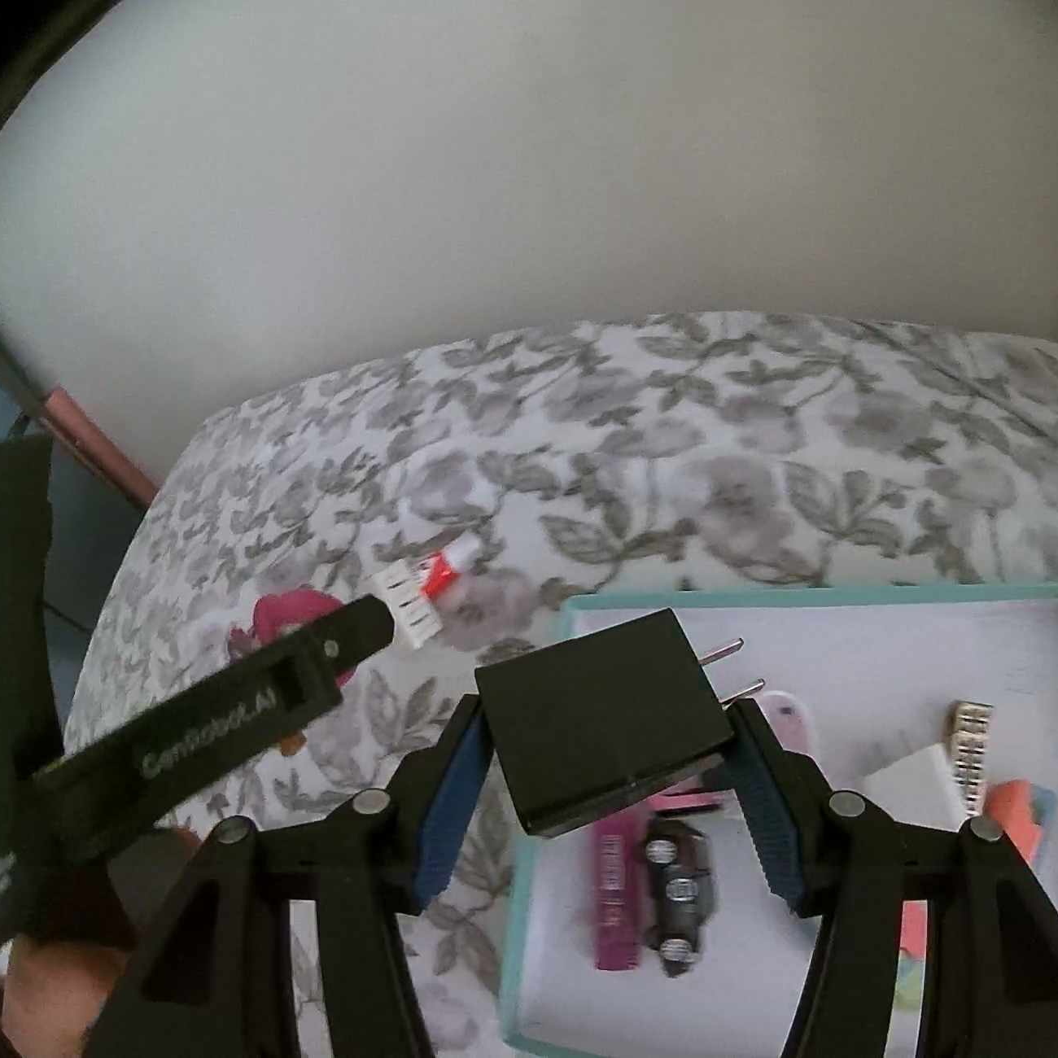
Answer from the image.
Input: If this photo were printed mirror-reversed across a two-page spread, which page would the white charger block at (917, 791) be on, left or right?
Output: Left.
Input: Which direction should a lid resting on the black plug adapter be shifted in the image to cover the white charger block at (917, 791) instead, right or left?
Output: Right.
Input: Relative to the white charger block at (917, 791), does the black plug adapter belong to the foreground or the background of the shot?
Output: The foreground.
